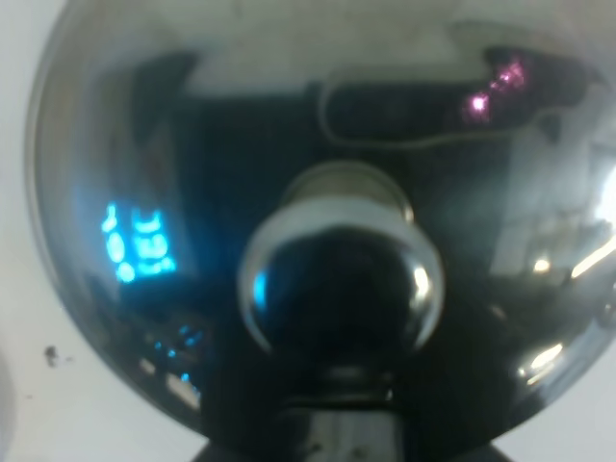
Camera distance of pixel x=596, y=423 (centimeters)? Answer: 18.0 centimeters
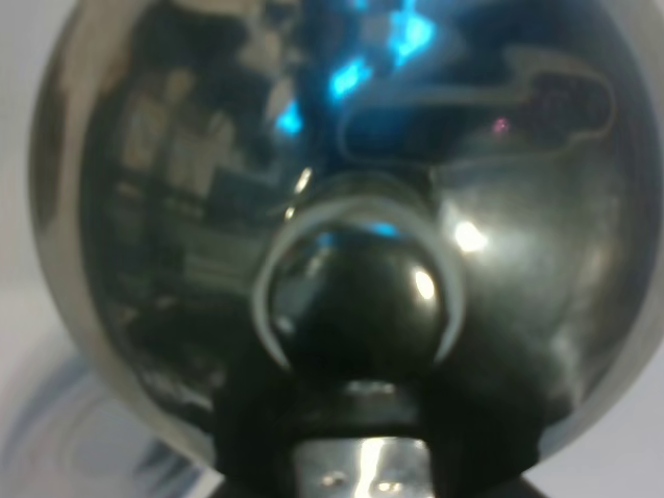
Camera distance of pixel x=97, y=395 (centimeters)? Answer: 22.0 centimeters
